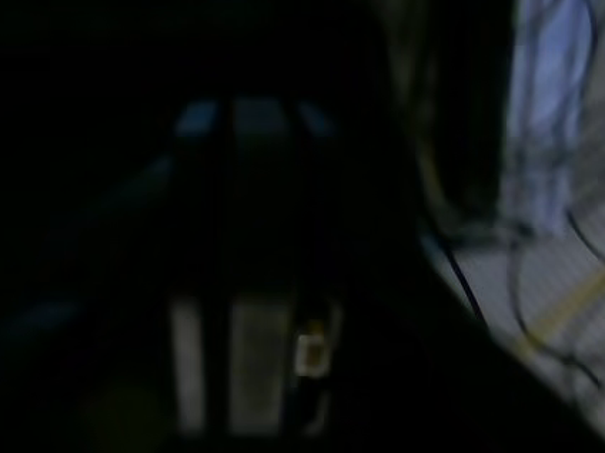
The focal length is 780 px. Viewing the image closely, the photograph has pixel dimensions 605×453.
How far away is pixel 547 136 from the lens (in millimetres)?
641

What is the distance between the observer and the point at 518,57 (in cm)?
59.7

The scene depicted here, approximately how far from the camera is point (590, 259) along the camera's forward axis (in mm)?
823

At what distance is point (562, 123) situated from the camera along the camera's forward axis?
0.638 m

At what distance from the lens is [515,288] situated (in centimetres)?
84.4

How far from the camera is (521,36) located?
0.587 m
